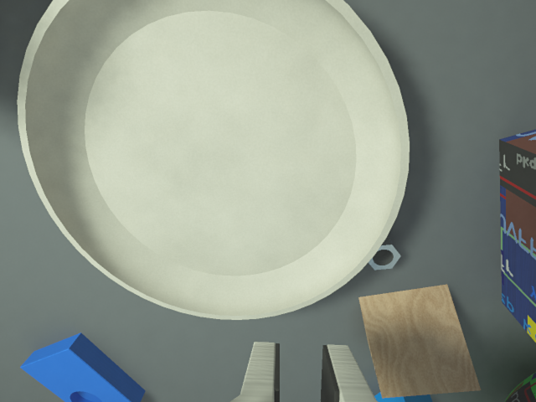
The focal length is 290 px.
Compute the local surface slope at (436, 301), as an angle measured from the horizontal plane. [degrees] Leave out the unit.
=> 41
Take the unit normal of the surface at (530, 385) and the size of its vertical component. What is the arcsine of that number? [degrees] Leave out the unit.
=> 37
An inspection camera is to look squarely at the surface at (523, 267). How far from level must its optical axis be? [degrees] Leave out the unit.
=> 0
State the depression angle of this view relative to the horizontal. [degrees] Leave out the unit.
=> 63
